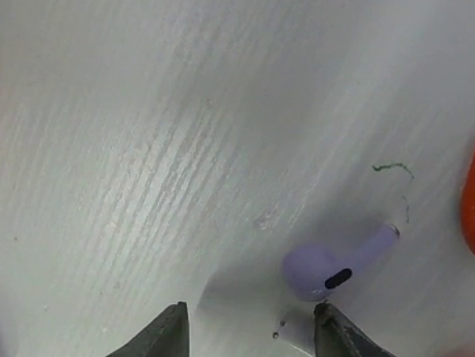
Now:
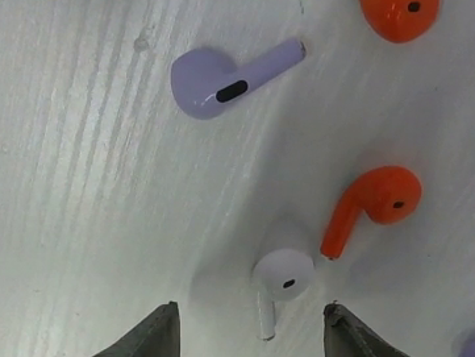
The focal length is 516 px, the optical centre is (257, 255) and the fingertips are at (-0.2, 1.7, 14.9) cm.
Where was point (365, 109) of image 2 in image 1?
[450, 310]
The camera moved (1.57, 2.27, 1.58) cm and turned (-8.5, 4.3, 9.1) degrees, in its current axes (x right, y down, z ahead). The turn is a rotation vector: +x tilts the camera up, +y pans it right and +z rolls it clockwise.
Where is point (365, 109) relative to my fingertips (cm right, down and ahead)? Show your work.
In image 1: (450, 310)
Lens distortion: small
Without the rotation = (450, 310) rotated by (8.5, -4.3, -9.1) degrees = (407, 206)
Parallax in y = 206 − 109 = 97 px
Pixels from centre = 206 − 255 = -49 px
Depth = (focal length × move down − pixels from centre × move ahead) / parallax = (516 × 2.27 − (-49) × 1.58) / 97 = (1171.32 − (-77.42)) / 97 = 1248.74 / 97 = 12.9 cm
Right of the camera = (x − centre x) × depth / focal length = (365 − 257) × 12.9 / 516 = 2.7 cm
Down from the camera = (y − centre y) × depth / focal length = (109 − 255) × 12.9 / 516 = -3.7 cm
Offset = (right, down, depth) − fingertips = (2.7, -3.7, 12.9) − (-0.2, 1.7, 14.9) = (2.9, -5.4, -2.0) cm
Would the fingertips close on that exact spot? no
